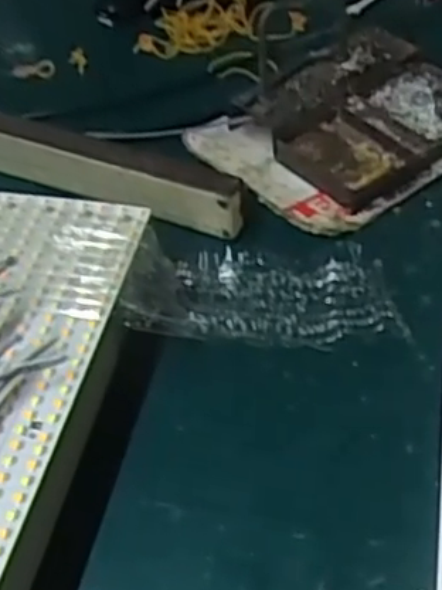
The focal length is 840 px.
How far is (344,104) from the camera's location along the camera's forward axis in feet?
1.561

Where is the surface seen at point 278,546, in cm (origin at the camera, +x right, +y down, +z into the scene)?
(2.1, 9.3, 30.2)

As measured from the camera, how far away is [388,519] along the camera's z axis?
12.07 inches

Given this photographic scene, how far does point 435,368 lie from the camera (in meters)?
0.356

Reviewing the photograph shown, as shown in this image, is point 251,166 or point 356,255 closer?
point 356,255

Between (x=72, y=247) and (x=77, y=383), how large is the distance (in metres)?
0.074

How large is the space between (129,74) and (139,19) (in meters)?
0.051

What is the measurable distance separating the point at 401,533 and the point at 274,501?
49 millimetres

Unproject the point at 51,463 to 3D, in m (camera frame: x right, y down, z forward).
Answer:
(-0.059, 0.059, 0.293)

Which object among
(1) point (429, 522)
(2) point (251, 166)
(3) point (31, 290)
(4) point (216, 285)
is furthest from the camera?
(2) point (251, 166)

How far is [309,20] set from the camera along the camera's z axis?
21.62 inches

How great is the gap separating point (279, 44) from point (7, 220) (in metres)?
0.236

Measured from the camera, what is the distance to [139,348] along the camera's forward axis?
0.342 m

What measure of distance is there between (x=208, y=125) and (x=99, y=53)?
112mm

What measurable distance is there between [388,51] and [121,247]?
22.4 cm

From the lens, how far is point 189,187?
1.364ft

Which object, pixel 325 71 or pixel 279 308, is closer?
pixel 279 308

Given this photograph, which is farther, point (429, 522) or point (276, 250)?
point (276, 250)

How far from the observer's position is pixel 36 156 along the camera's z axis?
1.494 ft

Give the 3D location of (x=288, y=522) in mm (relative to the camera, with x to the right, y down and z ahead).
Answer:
(25, 85, 309)

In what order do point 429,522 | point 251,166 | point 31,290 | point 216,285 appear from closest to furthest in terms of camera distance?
1. point 429,522
2. point 31,290
3. point 216,285
4. point 251,166

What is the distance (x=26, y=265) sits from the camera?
14.22 inches

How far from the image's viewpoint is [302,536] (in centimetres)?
30.5
